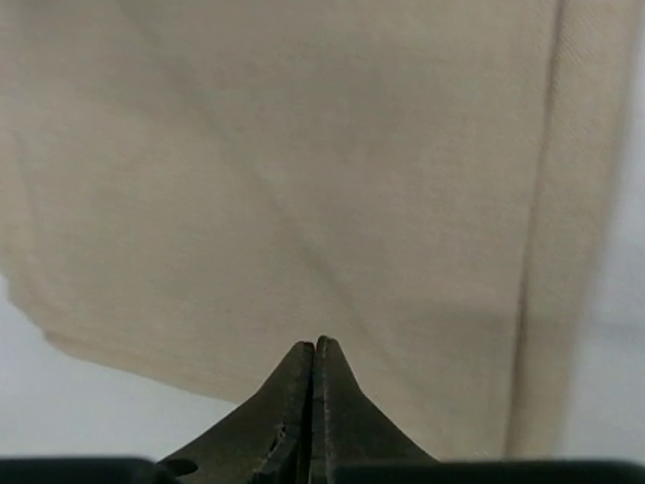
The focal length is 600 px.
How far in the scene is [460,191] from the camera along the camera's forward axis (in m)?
0.19

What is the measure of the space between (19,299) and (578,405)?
0.25 metres

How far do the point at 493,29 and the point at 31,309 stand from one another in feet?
0.79

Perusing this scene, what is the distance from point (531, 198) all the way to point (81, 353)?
8.40 inches

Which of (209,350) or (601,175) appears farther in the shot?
(209,350)

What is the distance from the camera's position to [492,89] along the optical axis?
182mm

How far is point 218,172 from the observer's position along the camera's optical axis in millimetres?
228

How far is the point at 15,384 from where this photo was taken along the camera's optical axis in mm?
308

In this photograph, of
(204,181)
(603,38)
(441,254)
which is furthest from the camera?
(204,181)

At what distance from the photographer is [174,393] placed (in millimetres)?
265

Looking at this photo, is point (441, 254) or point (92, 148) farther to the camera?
point (92, 148)

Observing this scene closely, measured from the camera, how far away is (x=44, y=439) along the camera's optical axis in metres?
0.31

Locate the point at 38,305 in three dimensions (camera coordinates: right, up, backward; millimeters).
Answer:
(-135, -30, -286)

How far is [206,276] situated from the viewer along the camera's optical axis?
24.2cm

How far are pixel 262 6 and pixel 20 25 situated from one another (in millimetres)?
113

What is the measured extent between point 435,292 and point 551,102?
70 millimetres

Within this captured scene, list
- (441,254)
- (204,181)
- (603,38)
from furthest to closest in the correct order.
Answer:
(204,181) > (441,254) > (603,38)

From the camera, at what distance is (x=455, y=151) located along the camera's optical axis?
0.624 feet

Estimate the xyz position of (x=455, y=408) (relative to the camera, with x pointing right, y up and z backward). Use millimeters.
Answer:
(47, -59, -209)

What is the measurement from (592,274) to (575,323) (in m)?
0.02

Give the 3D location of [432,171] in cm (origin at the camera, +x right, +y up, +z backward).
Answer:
(3.6, 2.3, -19.5)

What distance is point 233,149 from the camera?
0.22 m

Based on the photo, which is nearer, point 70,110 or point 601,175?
point 601,175
